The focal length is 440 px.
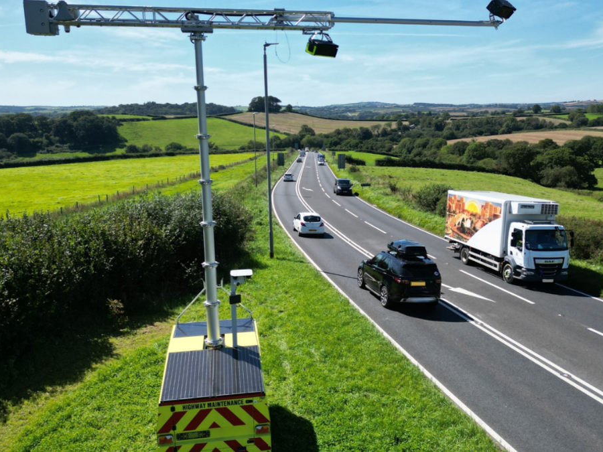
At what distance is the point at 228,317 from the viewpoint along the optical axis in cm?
1246

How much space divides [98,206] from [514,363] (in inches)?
1321

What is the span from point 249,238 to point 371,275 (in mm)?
8897

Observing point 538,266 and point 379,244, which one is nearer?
point 538,266

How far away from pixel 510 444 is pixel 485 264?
13.0 meters

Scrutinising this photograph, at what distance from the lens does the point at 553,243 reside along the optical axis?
1686 cm

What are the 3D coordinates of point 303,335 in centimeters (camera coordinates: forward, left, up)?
(1142, -7, -286)

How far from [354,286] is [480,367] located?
7.29m

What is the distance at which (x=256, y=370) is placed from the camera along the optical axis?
21.2 ft

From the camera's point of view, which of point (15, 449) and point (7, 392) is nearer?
point (15, 449)

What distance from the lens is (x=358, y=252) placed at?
23.2 metres

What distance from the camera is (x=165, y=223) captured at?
16309 mm

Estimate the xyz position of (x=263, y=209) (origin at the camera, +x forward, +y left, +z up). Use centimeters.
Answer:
(3540, 300, 134)

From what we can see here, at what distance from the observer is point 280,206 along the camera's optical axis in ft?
131

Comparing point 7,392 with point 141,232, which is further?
point 141,232

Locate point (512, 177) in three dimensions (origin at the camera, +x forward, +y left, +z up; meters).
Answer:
(77.41, -38.16, 8.84)

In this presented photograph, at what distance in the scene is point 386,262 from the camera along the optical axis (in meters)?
15.0

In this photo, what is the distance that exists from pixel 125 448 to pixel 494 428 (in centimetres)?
635

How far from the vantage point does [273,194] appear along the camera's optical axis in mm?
48140

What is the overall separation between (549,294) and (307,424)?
1268 centimetres

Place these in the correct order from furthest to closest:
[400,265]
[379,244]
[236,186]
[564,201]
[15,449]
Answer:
1. [564,201]
2. [236,186]
3. [379,244]
4. [400,265]
5. [15,449]

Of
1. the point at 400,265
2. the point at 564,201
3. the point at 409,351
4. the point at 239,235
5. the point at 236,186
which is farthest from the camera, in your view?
the point at 564,201

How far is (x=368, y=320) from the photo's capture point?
509 inches
